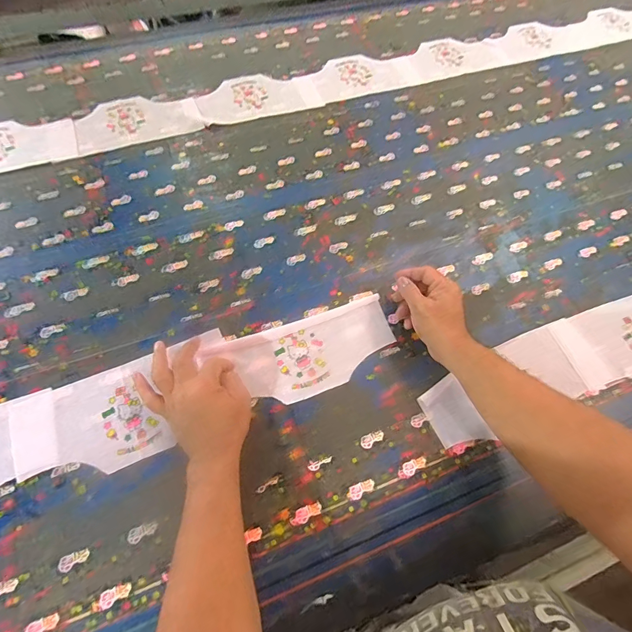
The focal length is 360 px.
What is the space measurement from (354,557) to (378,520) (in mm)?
50

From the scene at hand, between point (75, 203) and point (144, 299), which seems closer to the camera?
point (144, 299)

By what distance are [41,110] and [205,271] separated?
0.536 m

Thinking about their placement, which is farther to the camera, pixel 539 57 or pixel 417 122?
pixel 539 57

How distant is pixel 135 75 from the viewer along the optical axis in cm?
79.2

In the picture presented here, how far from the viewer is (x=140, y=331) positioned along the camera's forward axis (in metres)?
0.538

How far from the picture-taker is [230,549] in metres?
0.366

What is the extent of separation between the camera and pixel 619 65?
89.3 centimetres

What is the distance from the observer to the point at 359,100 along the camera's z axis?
792 mm

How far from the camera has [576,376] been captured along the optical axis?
546 millimetres

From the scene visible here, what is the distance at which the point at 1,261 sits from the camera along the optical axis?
23.08 inches

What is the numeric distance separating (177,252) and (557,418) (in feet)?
1.874

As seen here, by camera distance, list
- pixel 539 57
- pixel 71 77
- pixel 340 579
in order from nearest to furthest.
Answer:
pixel 340 579 → pixel 71 77 → pixel 539 57

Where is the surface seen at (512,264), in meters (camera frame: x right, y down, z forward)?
(0.338, -0.089, 0.622)

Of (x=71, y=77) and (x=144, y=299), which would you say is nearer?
(x=144, y=299)

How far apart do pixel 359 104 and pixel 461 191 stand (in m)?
0.306

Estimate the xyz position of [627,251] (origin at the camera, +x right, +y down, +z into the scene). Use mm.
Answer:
(561, -117, 652)

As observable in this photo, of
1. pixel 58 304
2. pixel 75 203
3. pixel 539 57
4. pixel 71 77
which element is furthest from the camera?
pixel 539 57

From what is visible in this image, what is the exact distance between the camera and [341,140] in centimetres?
73.4

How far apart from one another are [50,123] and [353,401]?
79.7 centimetres

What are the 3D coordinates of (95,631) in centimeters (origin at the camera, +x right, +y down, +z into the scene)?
(-23.9, 34.3, 39.4)

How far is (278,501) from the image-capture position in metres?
0.453

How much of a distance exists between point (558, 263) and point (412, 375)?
34.8 centimetres
